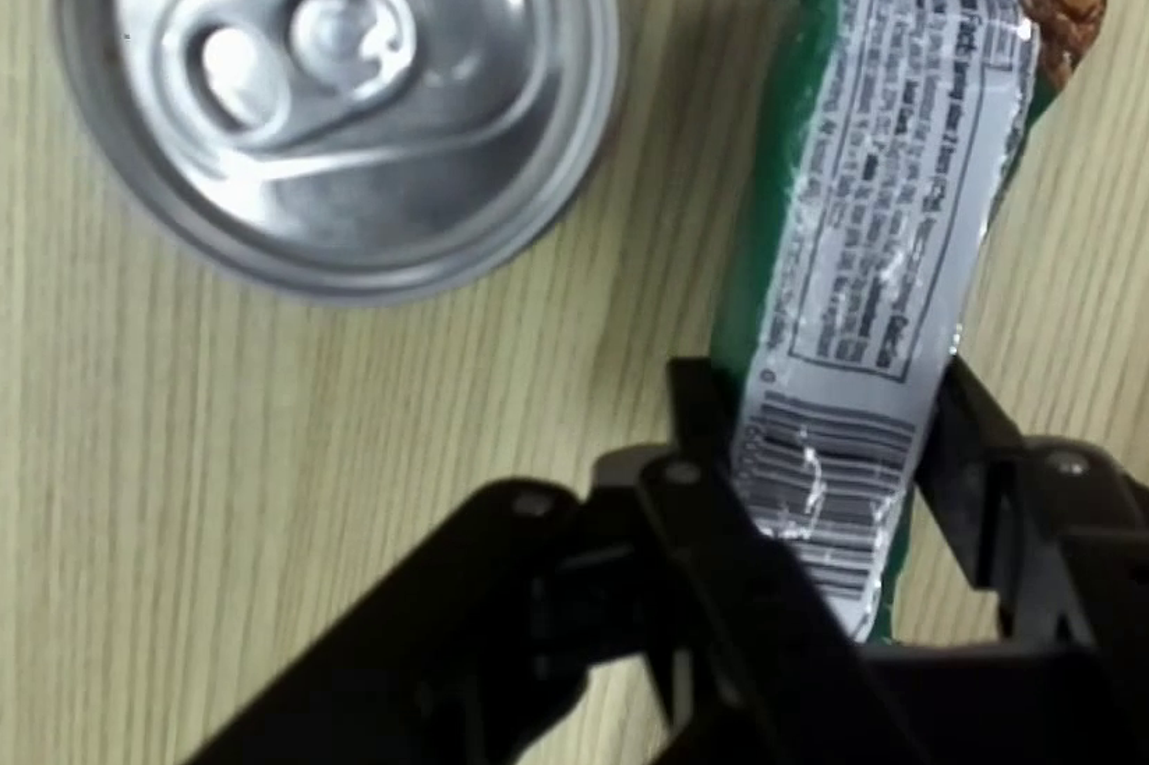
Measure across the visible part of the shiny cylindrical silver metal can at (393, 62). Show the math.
Real size ≈ 5.4 cm
Edge pixels: (63, 62), (621, 62)
Size in the image = 621 - 63 = 558 px
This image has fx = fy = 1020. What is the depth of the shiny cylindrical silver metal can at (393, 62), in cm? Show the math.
Depth = focal length · real size / size in the image = 1020 · 5.4 / 558 = 9.9 cm
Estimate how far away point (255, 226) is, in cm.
10.4
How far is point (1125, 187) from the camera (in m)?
0.213
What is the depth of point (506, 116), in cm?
10.3
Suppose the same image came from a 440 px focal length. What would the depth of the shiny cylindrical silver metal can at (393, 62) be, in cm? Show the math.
Depth = focal length · real size / size in the image = 440 · 5.4 / 558 = 4.3 cm
